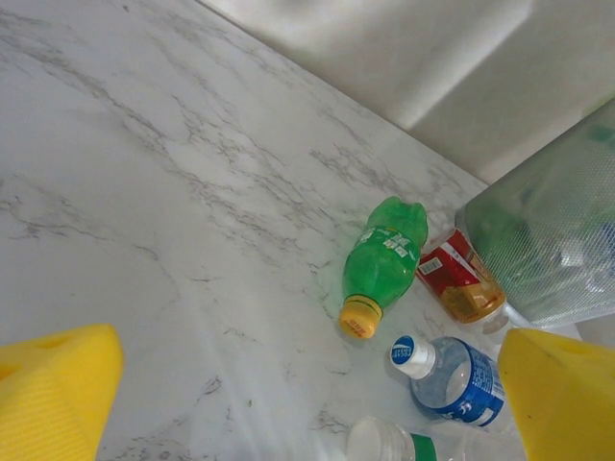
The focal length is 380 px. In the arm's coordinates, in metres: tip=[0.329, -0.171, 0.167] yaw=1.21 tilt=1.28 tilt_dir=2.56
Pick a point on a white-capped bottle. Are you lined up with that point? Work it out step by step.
White-capped bottle: pixel (456, 374)
Where the gripper would land if lowered vertically: (133, 437)
Offset right in the image ≈ 0.216 m
Offset up in the image ≈ 0.062 m
Image right, in the arm's axes = (cos(yaw), sin(yaw)) = (cos(1.21), sin(1.21)) = (0.353, 0.936)
Image up, in the arm's axes = (-sin(yaw), cos(yaw)) = (-0.936, 0.353)
Move = offset right × image right + offset up × image up = 0.216 × (0.353, 0.936) + 0.062 × (-0.936, 0.353) = (0.018, 0.224) m
Target = tip + move = (0.329, -0.171) + (0.018, 0.224) = (0.347, 0.053) m
Length of the move = √(0.018² + 0.224²) = 0.225 m
Lined up (within 0.02 m)? 0.225 ≥ 0.02, so no
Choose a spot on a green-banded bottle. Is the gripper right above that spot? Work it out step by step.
Green-banded bottle: pixel (394, 445)
Where the gripper would land if lowered vertically: (133, 437)
Offset right in the image ≈ 0.152 m
Offset up in the image ≈ 0.008 m (as if seen from straight overhead; perspective puts the point's pixel below the landing spot)
Image right, in the arm's axes = (cos(yaw), sin(yaw)) = (cos(1.21), sin(1.21)) = (0.353, 0.936)
Image up, in the arm's axes = (-sin(yaw), cos(yaw)) = (-0.936, 0.353)
Move = offset right × image right + offset up × image up = 0.152 × (0.353, 0.936) + 0.008 × (-0.936, 0.353) = (0.046, 0.145) m
Target = tip + move = (0.329, -0.171) + (0.046, 0.145) = (0.375, -0.026) m
Length of the move = √(0.046² + 0.145²) = 0.152 m
Lined up (within 0.02 m)? 0.152 ≥ 0.02, so no
